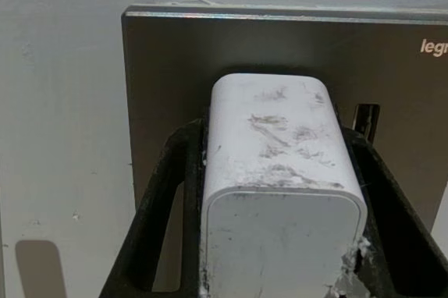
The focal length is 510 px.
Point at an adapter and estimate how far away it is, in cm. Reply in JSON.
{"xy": [280, 219], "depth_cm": 9.0}
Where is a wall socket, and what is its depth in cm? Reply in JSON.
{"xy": [268, 51], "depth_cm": 11.7}
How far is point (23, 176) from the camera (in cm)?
14.4
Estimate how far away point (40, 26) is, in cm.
12.4
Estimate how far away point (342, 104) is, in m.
0.124
